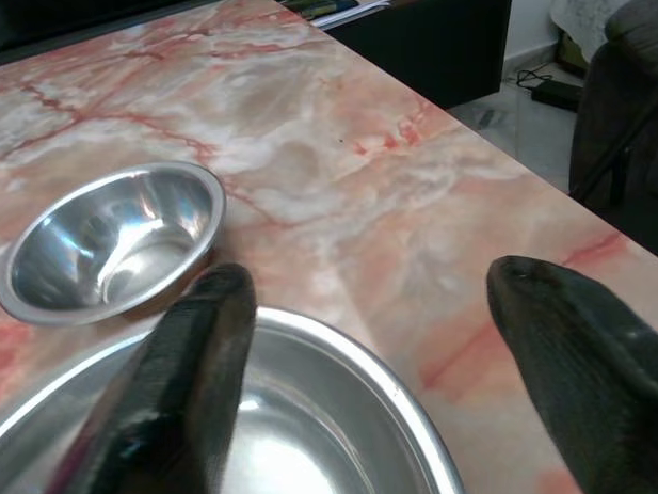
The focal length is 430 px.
Would the small bowl @ (113,243) be more than 0.6m from the camera in this shot?
No.

From where the camera stands, is pixel (23,301) or pixel (231,271) closer?
Pixel (231,271).

Tell me if pixel (386,142) is nearer to the camera than 0.1m.
No.

Which is farther away in this picture, pixel (604,72) or pixel (547,334)?
Pixel (604,72).

